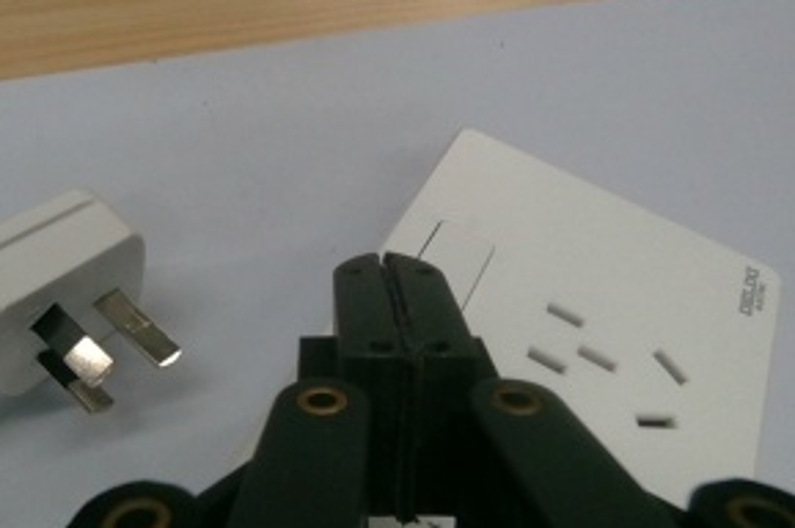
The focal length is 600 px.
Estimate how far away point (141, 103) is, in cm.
18.6
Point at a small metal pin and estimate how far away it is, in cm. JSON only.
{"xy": [122, 312], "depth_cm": 12.6}
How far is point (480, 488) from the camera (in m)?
0.070
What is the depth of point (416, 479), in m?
0.079
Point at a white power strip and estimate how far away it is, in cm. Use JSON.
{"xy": [620, 312], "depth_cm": 12.9}
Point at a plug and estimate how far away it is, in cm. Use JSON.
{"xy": [37, 281], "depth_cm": 10.7}
